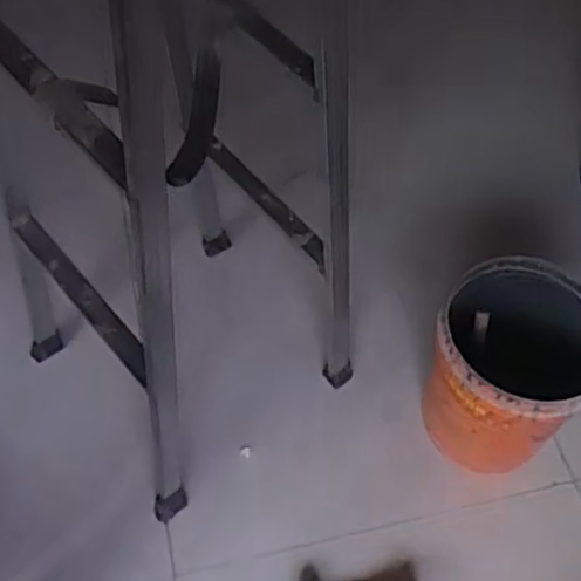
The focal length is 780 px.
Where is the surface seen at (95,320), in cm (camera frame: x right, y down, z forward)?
(-29.9, 4.6, 121.5)

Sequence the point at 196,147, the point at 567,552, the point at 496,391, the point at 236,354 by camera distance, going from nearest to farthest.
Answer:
the point at 196,147
the point at 496,391
the point at 567,552
the point at 236,354

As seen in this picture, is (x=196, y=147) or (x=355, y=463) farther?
(x=355, y=463)

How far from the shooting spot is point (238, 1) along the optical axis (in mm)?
967

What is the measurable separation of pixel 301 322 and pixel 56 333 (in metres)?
0.51

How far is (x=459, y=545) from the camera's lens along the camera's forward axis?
1480 mm

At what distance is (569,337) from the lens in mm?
1436

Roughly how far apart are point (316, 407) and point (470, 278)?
1.410 feet

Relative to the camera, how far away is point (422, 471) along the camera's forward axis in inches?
60.43

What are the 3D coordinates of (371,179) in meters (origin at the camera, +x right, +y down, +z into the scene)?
(0.181, -0.246, 1.714)

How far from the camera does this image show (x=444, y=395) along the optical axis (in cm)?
142.9

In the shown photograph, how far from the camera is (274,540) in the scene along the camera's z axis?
146.0 cm

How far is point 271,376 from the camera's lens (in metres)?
1.70

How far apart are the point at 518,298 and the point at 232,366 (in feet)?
2.14

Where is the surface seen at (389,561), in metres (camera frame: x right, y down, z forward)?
(0.179, 0.489, 1.411)

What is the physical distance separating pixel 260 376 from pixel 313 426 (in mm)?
175

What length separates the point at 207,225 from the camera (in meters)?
1.78

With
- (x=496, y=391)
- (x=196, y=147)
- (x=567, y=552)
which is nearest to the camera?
(x=196, y=147)

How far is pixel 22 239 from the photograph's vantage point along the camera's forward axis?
1290 mm

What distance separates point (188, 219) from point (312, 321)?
0.37m

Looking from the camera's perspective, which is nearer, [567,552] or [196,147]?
[196,147]

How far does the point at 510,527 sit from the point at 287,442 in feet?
1.54
